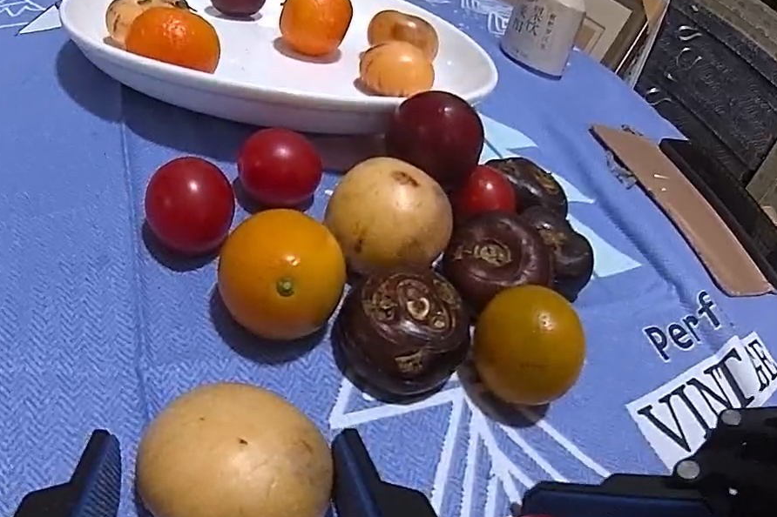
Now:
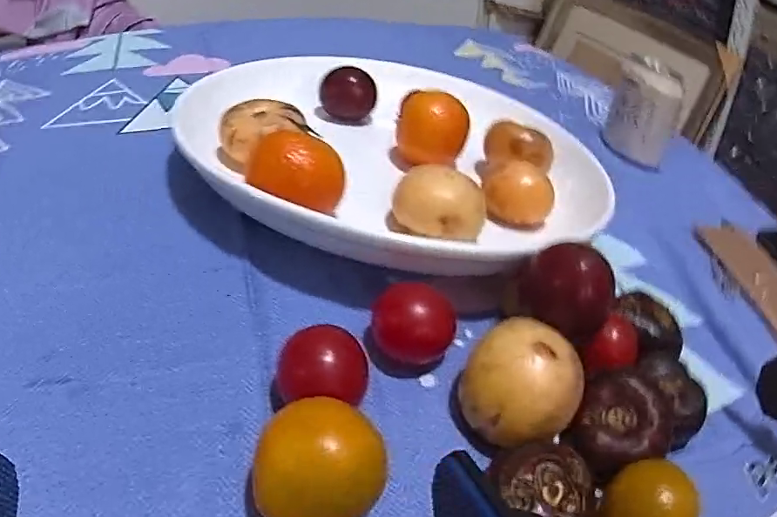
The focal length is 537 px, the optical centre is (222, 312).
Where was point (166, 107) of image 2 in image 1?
[60, 7]
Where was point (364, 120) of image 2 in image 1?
[253, 16]
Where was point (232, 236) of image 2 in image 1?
[113, 108]
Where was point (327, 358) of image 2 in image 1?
[192, 186]
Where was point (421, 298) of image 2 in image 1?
[285, 141]
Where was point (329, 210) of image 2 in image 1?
[199, 69]
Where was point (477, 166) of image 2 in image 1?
[361, 54]
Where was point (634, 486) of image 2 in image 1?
[509, 305]
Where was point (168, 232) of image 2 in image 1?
[53, 108]
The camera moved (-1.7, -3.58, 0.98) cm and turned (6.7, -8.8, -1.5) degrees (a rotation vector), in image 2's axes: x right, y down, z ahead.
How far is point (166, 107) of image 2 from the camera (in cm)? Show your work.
In image 1: (60, 7)
Lens distortion: too large to triangulate
Depth by eye ≈ 38.1 cm
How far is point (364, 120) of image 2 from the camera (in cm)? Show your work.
In image 1: (253, 16)
Lens distortion: too large to triangulate
Depth by eye ≈ 34.3 cm
